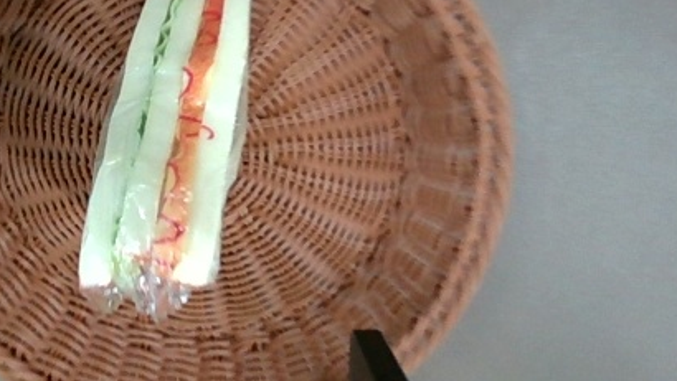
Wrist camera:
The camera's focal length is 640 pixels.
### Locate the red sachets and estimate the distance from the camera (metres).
I can't see the red sachets here.

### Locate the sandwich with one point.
(169, 144)

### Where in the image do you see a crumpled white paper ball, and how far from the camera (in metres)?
I don't see any crumpled white paper ball in this image.

